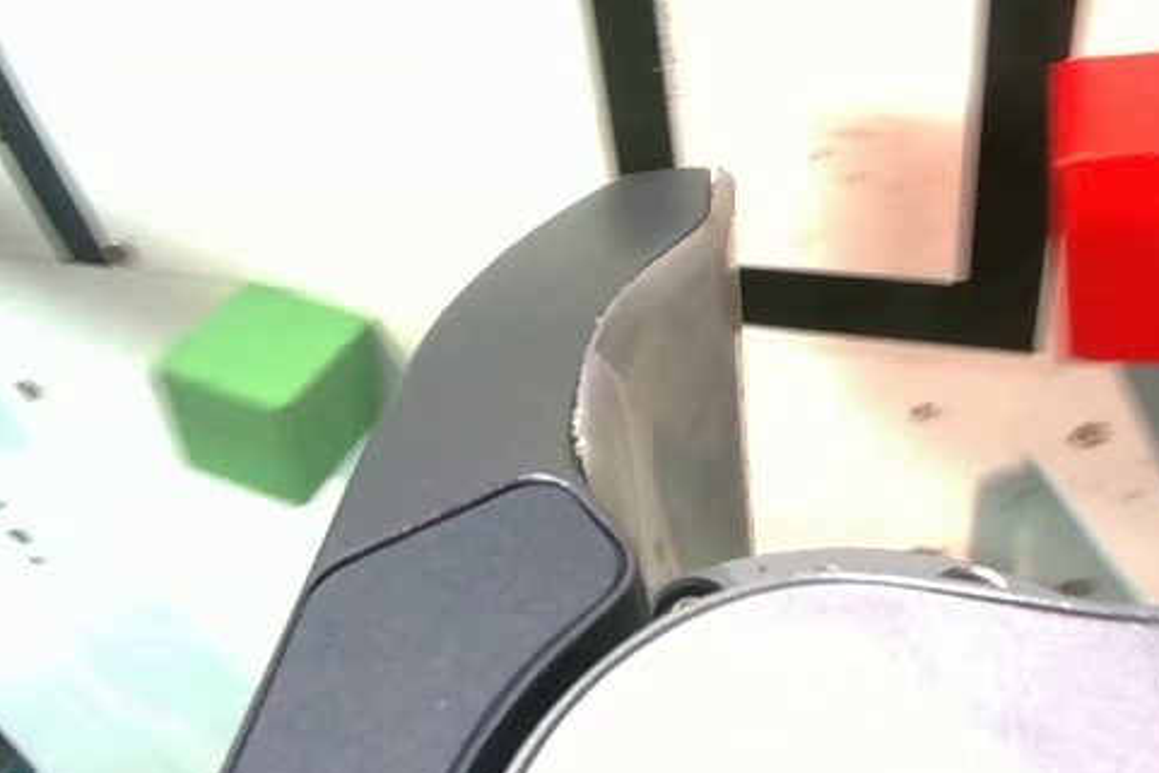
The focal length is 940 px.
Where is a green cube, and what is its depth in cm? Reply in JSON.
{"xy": [273, 386], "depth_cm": 24.1}
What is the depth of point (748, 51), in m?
0.189
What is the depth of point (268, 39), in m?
0.220
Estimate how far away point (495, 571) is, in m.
0.067
